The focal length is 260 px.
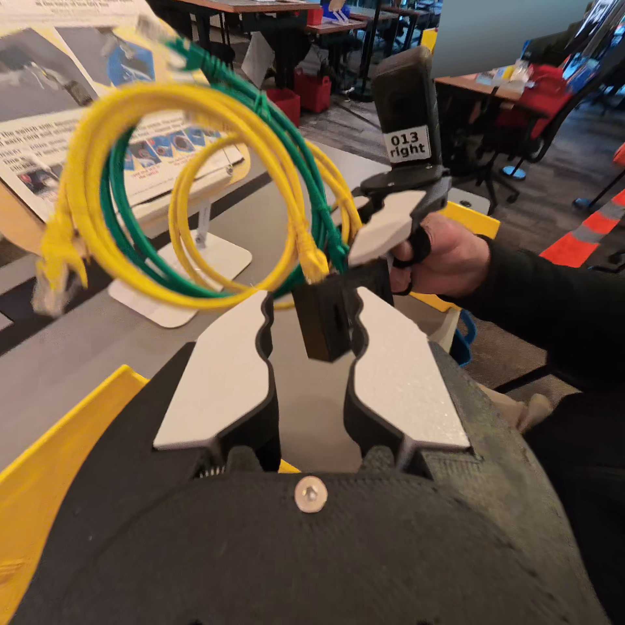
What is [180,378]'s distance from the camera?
77mm

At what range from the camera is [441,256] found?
24.9 centimetres

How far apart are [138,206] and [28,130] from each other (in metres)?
0.114

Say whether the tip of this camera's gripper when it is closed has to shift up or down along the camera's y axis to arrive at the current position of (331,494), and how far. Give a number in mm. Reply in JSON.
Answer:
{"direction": "down", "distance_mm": 44}

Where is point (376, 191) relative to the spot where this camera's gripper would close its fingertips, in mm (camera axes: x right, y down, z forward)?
(57, -98, 93)

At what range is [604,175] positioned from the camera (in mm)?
2842

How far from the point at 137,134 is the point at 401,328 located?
1.408 feet

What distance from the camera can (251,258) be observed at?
1.780ft

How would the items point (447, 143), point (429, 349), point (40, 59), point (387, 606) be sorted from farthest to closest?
point (447, 143)
point (40, 59)
point (429, 349)
point (387, 606)

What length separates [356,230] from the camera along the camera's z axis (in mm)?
198

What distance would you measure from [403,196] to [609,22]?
4158 millimetres

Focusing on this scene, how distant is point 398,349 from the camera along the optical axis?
0.088m

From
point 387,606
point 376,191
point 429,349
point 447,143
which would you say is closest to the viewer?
point 387,606

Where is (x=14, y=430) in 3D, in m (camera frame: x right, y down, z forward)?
(-0.367, 0.146, 0.323)

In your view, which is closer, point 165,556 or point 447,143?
point 165,556

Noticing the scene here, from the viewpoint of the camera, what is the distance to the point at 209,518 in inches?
1.80

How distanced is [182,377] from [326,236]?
0.448ft

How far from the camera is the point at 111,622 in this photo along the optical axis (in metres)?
0.036

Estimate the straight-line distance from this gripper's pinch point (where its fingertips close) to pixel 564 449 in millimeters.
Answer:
357

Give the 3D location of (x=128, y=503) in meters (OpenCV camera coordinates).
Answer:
(-0.036, 0.037, 0.051)

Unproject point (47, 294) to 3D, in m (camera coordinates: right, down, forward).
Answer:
(-0.110, -0.007, 0.109)

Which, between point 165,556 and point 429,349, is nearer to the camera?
point 165,556

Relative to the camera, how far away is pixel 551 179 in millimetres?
2669

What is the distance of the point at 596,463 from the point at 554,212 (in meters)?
2.869

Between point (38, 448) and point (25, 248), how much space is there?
19.8 centimetres

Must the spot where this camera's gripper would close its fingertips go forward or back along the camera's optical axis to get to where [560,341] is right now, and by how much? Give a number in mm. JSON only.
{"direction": "forward", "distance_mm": 174}

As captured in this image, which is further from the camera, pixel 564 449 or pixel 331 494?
pixel 564 449
